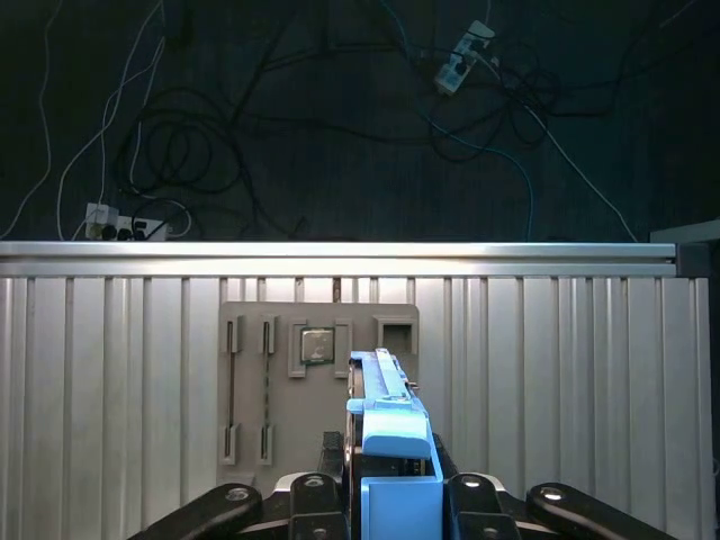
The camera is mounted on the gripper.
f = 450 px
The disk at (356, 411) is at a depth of 0.14 metres.
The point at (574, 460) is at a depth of 0.48 metres.
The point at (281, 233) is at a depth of 1.26 metres.
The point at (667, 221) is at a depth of 1.31 metres.
